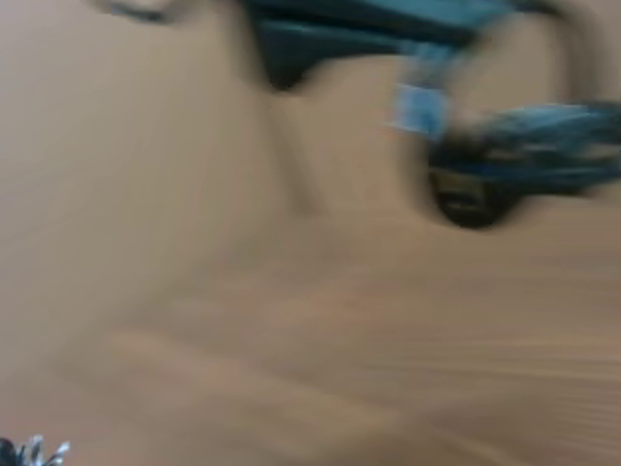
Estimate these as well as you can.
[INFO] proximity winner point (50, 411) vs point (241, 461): point (241, 461)
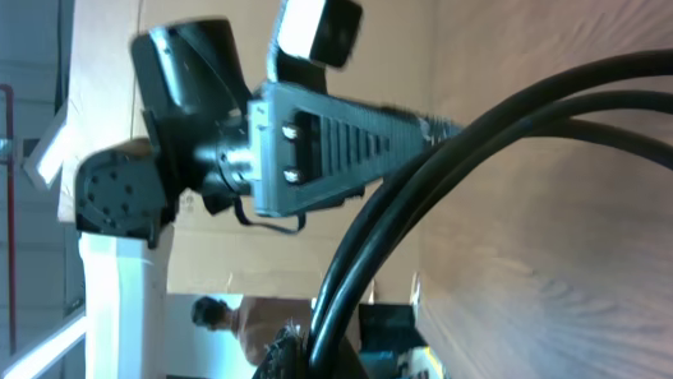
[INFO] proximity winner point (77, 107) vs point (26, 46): point (77, 107)
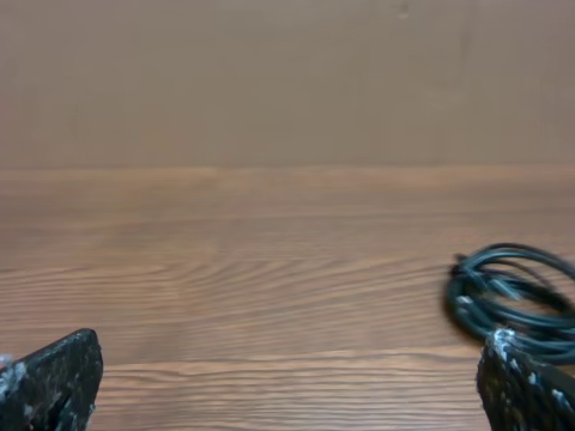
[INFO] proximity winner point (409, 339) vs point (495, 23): point (409, 339)
